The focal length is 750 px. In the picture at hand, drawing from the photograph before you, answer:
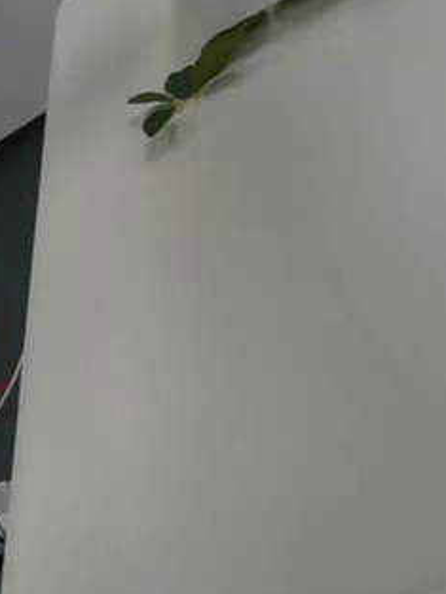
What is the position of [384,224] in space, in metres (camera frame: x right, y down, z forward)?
(0.092, -0.040, 0.446)

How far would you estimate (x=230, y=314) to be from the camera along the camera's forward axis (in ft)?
1.523

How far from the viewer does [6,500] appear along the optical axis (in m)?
1.515

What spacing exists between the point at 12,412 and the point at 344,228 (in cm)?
146.9

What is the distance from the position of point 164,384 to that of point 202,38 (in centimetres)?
38.6

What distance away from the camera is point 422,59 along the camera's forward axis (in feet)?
1.727

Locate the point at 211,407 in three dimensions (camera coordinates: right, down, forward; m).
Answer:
(-0.007, 0.063, 0.423)

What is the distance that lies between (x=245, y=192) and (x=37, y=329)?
0.607ft

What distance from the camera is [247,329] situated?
448 millimetres

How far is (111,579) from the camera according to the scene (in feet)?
1.242

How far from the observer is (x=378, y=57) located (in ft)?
1.815

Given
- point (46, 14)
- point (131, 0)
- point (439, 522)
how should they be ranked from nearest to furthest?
1. point (439, 522)
2. point (131, 0)
3. point (46, 14)

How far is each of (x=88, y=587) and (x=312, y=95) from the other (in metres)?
0.375

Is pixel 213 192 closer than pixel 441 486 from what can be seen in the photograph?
No

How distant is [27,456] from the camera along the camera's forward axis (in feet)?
1.557

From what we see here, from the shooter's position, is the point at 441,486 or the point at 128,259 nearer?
the point at 441,486

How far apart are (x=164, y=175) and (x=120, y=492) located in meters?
0.279

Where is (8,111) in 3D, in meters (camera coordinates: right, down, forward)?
(-0.746, -0.638, 2.646)

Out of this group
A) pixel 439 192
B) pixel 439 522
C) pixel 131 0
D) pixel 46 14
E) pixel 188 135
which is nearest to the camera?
pixel 439 522

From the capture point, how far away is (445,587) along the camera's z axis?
0.973ft

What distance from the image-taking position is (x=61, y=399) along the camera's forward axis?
494 mm

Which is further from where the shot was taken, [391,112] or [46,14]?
[46,14]

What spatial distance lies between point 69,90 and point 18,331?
1.272m
